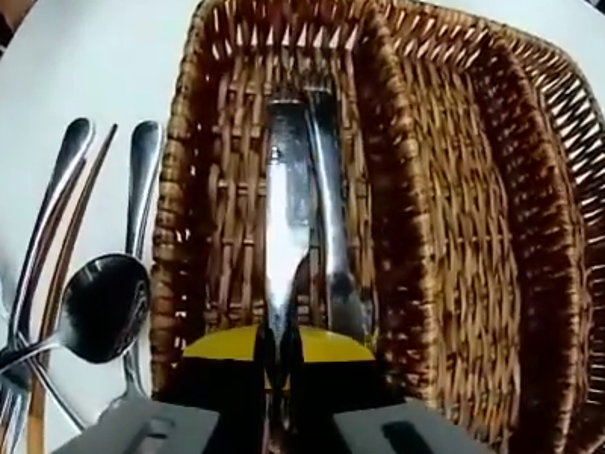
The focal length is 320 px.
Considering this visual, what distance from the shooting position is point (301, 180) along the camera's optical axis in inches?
5.49

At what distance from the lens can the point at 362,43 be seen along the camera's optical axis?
14.8 centimetres

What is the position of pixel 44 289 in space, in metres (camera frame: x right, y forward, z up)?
(-0.130, 0.123, -0.038)

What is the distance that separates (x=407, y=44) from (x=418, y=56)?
1.5 centimetres

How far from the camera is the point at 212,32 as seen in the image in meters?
0.125

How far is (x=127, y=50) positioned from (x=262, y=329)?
18.7 centimetres

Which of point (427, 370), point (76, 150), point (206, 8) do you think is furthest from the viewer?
point (76, 150)

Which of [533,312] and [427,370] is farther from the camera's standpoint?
[533,312]

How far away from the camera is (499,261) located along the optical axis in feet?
0.491

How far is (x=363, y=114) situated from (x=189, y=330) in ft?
0.418

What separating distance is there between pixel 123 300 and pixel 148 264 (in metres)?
0.029

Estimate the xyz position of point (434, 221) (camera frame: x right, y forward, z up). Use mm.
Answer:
(66, 151, 1)

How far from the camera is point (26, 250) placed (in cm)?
12.5

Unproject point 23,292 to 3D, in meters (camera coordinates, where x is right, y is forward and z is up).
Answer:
(-0.145, 0.119, -0.042)

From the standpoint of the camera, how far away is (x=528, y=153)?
13.5cm

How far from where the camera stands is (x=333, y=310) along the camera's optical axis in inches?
5.29

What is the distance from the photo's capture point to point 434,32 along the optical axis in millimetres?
146

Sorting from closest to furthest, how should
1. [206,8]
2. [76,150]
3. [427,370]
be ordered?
[427,370], [206,8], [76,150]

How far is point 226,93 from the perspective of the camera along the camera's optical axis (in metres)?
0.153

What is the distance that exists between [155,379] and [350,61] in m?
0.177

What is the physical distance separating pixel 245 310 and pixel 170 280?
5.1 centimetres

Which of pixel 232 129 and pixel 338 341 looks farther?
pixel 232 129

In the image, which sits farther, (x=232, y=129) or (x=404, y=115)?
(x=232, y=129)
